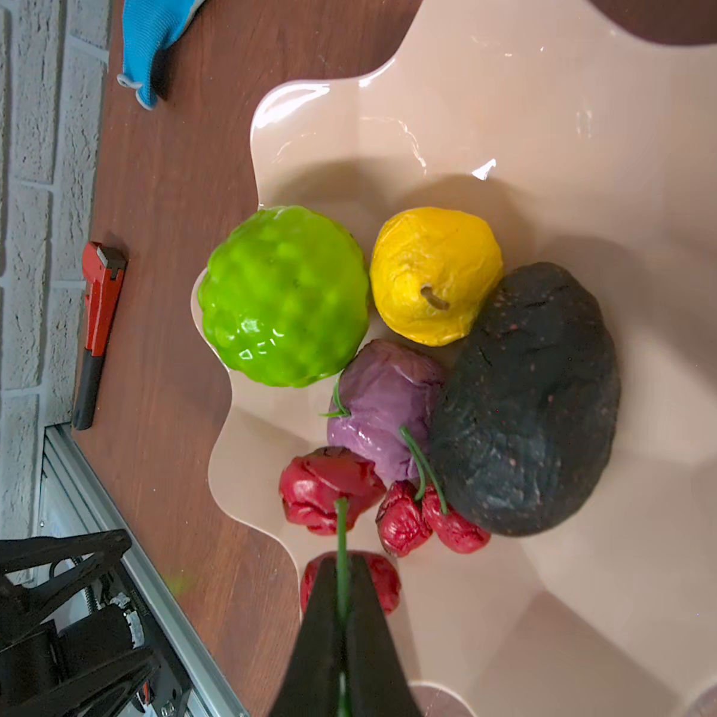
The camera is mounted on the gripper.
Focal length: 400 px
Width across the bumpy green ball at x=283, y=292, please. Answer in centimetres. Just about 6.9 centimetres.
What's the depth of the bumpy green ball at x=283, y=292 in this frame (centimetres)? Its depth is about 15.0 centimetres.
